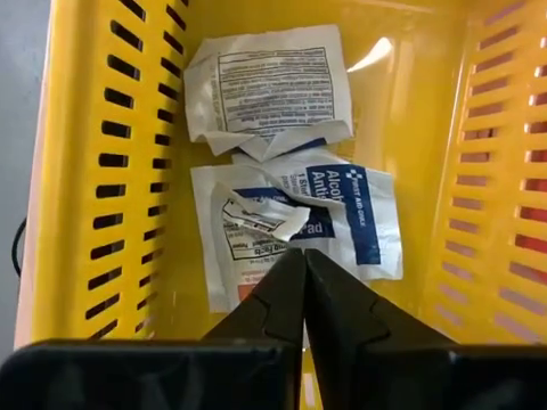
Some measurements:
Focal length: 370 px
The camera's distance to the spot at pixel (442, 174) comes out to 12.3 cm.
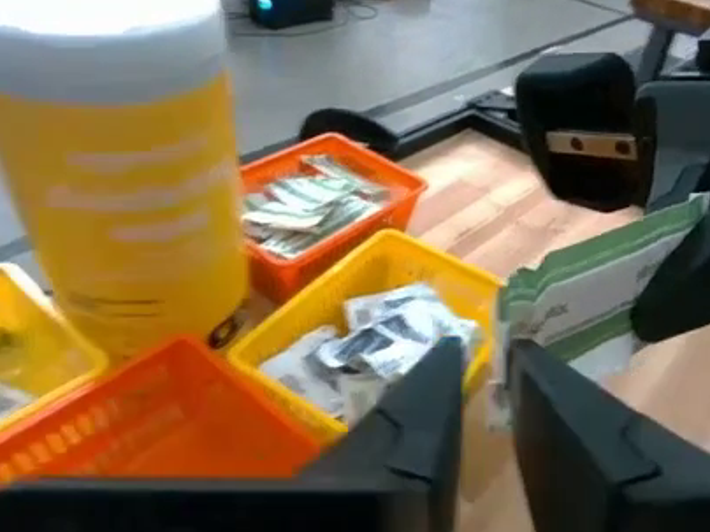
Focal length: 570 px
The camera's distance to the spot at pixel (201, 132) comes out to 27.4 cm.
